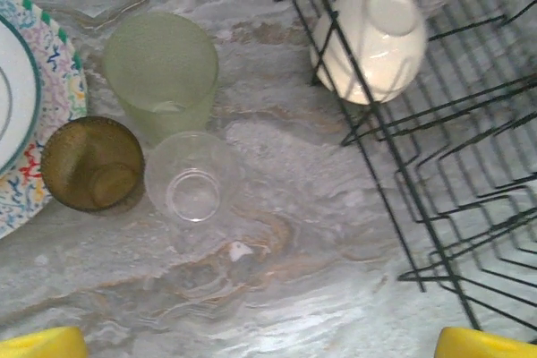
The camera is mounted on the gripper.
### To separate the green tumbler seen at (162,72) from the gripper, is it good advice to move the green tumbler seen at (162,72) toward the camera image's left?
yes

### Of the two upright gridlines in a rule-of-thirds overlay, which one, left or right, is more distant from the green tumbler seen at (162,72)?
right

